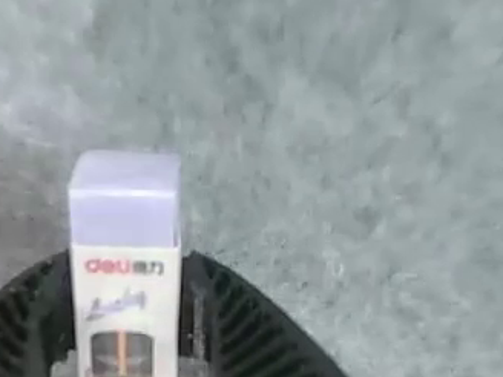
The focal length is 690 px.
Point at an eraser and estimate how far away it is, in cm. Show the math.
Position in the image: (124, 196)
Edge pixels: (75, 323), (177, 323)
Size in the image = 177 - 75 = 102 px
Actual size: about 1.8 cm
Distance = focal length * actual size / size in the image = 690 * 1.8 / 102 = 12.2 cm
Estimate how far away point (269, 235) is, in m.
0.159
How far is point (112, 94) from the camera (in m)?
0.156
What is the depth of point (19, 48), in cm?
15.5
